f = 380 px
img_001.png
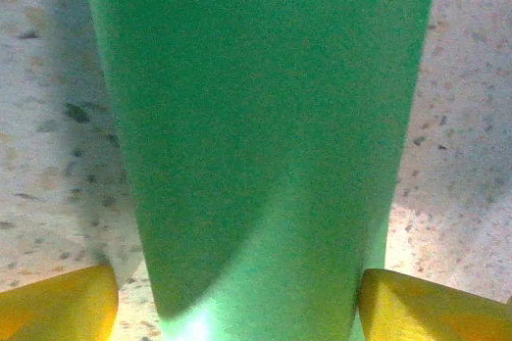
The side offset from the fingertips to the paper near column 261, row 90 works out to 0.4 centimeters to the right.
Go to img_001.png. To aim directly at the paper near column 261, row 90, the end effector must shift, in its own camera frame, up.
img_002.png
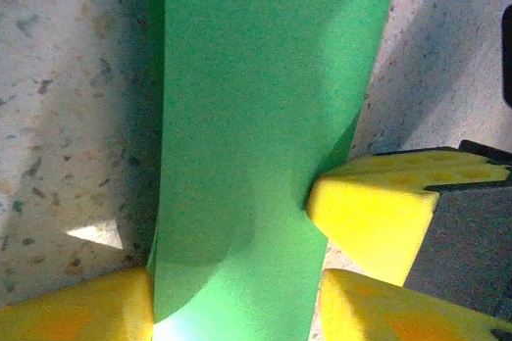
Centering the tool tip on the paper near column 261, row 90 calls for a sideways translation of 0.6 centimeters to the right.
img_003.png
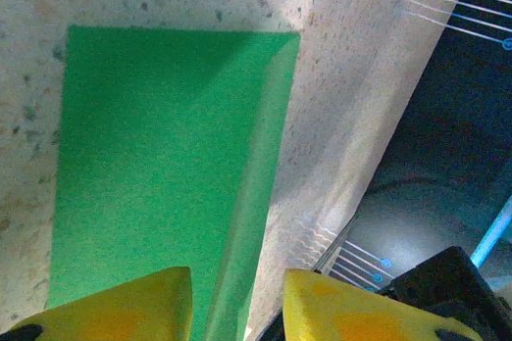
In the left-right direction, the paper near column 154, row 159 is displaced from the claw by 2.1 centimeters to the left.
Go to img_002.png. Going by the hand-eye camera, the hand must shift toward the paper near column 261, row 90 up.
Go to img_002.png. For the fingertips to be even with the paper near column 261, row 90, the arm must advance 3.1 centimeters.
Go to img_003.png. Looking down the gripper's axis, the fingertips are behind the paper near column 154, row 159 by 1.7 centimeters.
